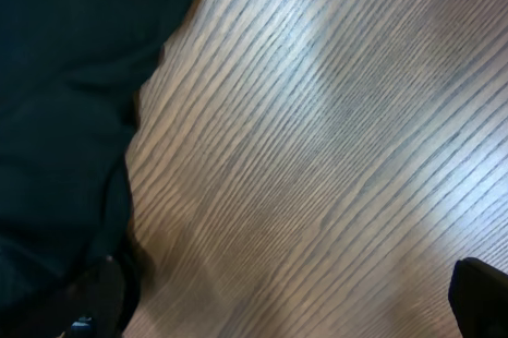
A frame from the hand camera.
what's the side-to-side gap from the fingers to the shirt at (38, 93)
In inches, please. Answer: Left by 8.5in
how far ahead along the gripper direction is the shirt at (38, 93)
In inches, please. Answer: 8.7in
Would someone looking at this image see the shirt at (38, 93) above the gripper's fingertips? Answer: Yes
